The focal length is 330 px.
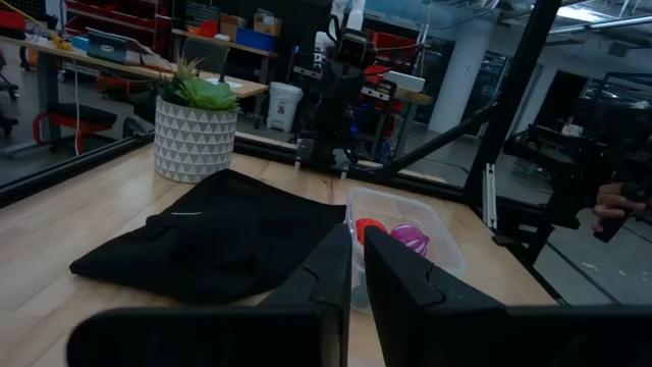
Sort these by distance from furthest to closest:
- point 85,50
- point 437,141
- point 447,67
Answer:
point 447,67 → point 85,50 → point 437,141

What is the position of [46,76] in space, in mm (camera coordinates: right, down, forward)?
(-2123, -825, 2458)

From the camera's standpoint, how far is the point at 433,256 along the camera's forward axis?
1.273ft

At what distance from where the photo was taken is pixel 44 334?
0.780ft

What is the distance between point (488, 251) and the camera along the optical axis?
0.584 metres

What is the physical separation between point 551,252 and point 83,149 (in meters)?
3.807

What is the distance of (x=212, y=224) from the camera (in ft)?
1.218

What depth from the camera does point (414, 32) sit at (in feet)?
15.991

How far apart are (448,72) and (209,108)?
205.49 inches

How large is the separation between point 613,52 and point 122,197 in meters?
6.447

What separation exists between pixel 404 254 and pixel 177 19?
5084 mm

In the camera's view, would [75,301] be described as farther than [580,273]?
No

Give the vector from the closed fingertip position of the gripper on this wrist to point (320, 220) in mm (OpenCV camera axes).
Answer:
(-22, 34, 401)

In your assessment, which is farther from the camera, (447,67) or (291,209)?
(447,67)

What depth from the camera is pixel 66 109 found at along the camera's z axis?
254.3 cm

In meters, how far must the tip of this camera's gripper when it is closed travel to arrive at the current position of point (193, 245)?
0.266

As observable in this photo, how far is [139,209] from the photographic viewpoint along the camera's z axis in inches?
17.49

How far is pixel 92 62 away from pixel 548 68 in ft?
18.652

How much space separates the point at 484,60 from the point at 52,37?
17.014ft

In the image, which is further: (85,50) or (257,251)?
(85,50)

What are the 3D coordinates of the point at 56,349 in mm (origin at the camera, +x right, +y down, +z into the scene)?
(-192, 115, 231)

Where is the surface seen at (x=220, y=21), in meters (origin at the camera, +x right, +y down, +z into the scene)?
(-1.391, -2.127, 4.233)

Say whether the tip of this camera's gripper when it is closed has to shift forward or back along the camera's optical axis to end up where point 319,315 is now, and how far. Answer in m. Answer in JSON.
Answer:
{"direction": "back", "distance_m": 0.074}

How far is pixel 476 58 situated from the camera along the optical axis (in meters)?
4.967

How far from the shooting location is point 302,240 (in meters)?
0.437

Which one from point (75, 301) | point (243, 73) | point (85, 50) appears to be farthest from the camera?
point (243, 73)

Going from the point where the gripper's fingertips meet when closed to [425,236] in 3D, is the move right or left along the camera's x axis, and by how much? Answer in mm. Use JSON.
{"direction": "right", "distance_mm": 111}
